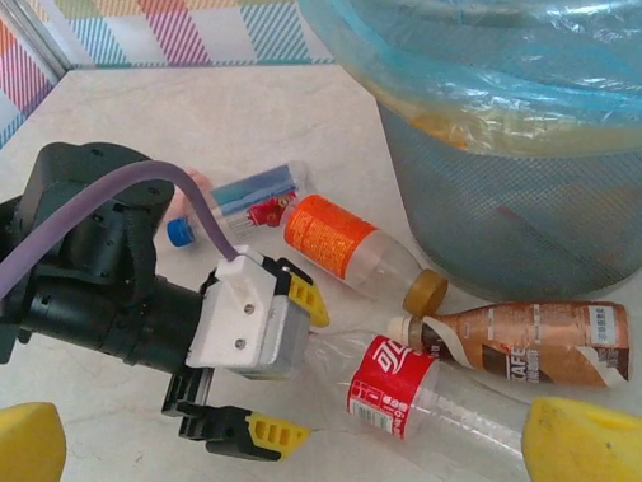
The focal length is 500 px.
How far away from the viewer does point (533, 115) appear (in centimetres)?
23.8

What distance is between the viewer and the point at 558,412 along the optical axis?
0.282ft

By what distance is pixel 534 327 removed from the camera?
355mm

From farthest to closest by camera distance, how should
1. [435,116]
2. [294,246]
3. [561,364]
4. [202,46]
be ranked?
1. [202,46]
2. [294,246]
3. [561,364]
4. [435,116]

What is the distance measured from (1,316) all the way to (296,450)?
0.246 metres

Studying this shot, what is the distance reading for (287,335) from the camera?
271mm

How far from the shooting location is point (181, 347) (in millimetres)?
305

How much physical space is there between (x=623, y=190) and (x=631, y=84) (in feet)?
0.334

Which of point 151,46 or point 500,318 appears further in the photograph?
point 151,46

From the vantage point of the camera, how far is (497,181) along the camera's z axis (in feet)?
1.065

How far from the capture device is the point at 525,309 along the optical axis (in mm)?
365

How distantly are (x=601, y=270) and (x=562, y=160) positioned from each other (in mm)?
146

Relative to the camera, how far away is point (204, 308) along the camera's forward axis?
0.310 m

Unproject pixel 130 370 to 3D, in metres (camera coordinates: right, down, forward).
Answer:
(-0.186, 0.127, 0.475)

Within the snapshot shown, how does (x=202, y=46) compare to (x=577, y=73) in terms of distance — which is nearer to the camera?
(x=577, y=73)

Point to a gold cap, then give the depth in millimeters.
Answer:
[426,294], 408 millimeters

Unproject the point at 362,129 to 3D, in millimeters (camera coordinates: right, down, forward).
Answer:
(49, -133, 597)

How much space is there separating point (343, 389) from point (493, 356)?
11.0 cm
